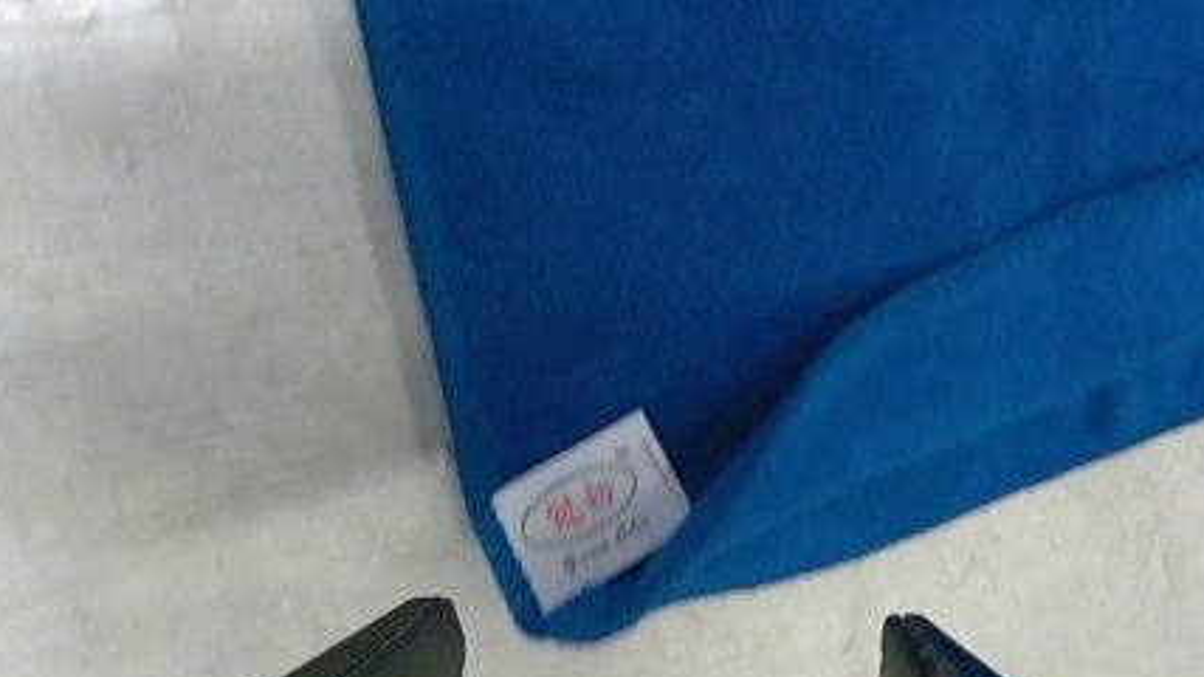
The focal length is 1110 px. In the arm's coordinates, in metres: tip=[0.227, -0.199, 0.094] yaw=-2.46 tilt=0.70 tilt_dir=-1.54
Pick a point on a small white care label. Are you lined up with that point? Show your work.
Small white care label: at (585, 514)
Where the gripper would land, going straight down: (507, 481)
Offset right in the picture ≈ 0.013 m
Offset up in the picture ≈ -0.006 m
Picture right, in the arm's axes = (cos(yaw), sin(yaw)) = (cos(-2.46), sin(-2.46)) = (-0.777, -0.630)
Picture up, in the arm's axes = (-sin(yaw), cos(yaw)) = (0.630, -0.777)
Move = offset right × picture right + offset up × picture up = 0.013 × (-0.777, -0.630) + (-0.006) × (0.630, -0.777) = (-0.014, -0.004) m
Goal = tip + move = (0.227, -0.199) + (-0.014, -0.004) = (0.213, -0.203) m
Distance to move = √((-0.014)² + (-0.004)²) = 0.015 m
Lined up (within 0.02 m)? 0.015 < 0.02, so yes
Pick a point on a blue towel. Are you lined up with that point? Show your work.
Blue towel: at (917, 156)
Where the gripper would land, going straight down: (507, 481)
Offset right in the picture ≈ 0.089 m
Offset up in the picture ≈ 0.058 m
Picture right, in the arm's axes = (cos(yaw), sin(yaw)) = (cos(-2.46), sin(-2.46)) = (-0.777, -0.630)
Picture up, in the arm's axes = (-sin(yaw), cos(yaw)) = (0.630, -0.777)
Move = offset right × picture right + offset up × picture up = 0.089 × (-0.777, -0.630) + 0.058 × (0.630, -0.777) = (-0.033, -0.101) m
Goal = tip + move = (0.227, -0.199) + (-0.033, -0.101) = (0.194, -0.300) m
Distance to move = √((-0.033)² + (-0.101)²) = 0.106 m
Lined up (within 0.02 m)? 0.106 ≥ 0.02, so no
